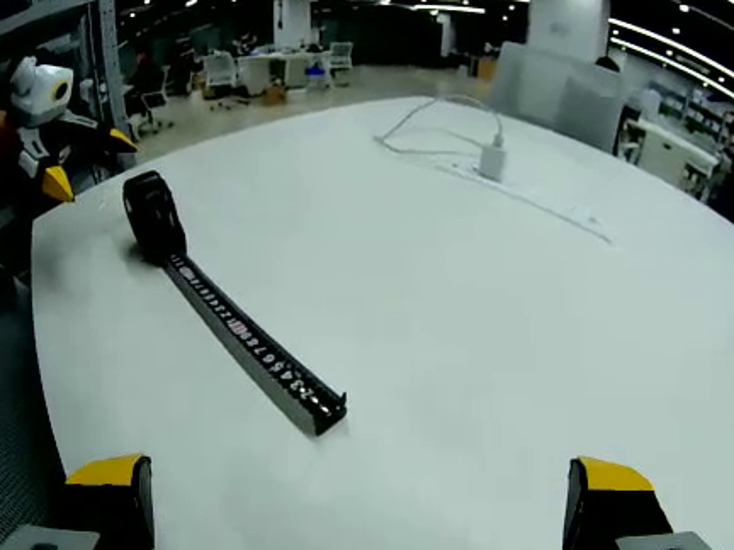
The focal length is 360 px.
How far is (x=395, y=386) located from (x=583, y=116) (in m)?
1.070

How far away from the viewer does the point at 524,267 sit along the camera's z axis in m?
0.336

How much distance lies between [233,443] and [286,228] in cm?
23.8

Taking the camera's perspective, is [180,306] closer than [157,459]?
No

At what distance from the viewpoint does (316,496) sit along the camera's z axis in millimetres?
162

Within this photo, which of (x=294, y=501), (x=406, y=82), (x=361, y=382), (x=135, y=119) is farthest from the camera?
(x=406, y=82)

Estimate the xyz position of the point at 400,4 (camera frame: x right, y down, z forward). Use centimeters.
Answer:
(55.5, -440.4, 461.4)

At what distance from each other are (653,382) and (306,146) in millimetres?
592

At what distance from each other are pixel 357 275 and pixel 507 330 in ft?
0.438

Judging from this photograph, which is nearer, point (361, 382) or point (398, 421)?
point (398, 421)

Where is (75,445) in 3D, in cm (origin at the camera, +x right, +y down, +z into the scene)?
(-19.0, 11.1, 15.7)

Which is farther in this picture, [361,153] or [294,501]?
[361,153]

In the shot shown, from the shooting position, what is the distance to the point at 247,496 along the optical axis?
0.157 meters

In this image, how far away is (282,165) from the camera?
1.694ft

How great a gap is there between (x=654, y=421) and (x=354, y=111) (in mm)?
877

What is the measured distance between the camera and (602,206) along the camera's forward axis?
48.8cm

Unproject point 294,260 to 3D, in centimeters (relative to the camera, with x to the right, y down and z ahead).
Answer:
(-6.6, -1.3, 32.6)

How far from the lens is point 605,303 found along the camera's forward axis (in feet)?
0.976

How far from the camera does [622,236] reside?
0.411 metres

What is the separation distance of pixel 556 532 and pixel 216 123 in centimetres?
371.5

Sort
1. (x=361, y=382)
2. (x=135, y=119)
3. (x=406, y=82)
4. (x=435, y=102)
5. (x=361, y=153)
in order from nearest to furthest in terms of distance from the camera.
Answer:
(x=361, y=382)
(x=361, y=153)
(x=435, y=102)
(x=135, y=119)
(x=406, y=82)

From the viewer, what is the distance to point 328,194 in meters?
0.438

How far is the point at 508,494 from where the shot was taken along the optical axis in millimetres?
162
